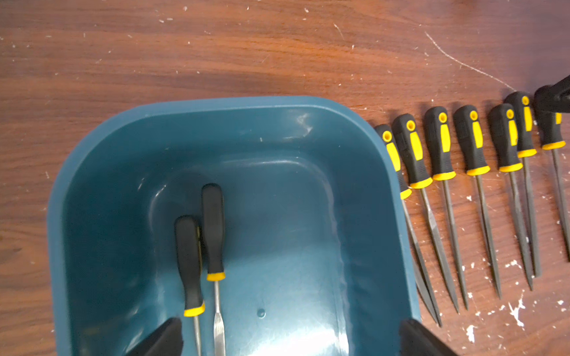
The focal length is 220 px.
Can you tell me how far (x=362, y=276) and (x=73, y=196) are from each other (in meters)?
0.17

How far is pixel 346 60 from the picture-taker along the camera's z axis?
210 millimetres

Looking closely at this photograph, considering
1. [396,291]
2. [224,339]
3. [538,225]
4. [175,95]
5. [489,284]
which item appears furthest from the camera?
[538,225]

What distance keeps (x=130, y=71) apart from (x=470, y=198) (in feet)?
1.03

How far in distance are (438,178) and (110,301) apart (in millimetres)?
264

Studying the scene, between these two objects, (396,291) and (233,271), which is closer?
(396,291)

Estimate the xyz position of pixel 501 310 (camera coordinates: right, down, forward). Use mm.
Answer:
(213, 121, 206)

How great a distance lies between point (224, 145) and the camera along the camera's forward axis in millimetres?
155

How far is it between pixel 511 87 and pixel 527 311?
0.726 ft

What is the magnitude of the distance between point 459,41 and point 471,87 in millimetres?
48

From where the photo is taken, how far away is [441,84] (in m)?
0.23

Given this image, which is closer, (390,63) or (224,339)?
(224,339)

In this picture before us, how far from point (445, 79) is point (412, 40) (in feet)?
0.16

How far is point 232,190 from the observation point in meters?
0.17

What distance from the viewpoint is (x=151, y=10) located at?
0.18 meters

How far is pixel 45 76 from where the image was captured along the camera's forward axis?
16.0 cm

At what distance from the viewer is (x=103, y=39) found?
0.17 meters

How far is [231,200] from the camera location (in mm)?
169

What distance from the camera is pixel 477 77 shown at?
0.24m

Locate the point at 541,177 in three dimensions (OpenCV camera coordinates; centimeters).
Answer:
(28.0, -0.1, 24.1)

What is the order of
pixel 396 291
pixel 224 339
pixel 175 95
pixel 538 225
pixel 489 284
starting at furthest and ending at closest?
pixel 538 225
pixel 489 284
pixel 175 95
pixel 224 339
pixel 396 291

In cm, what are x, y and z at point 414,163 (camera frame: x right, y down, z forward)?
(11.4, -1.1, 19.6)

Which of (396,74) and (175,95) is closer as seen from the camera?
(175,95)
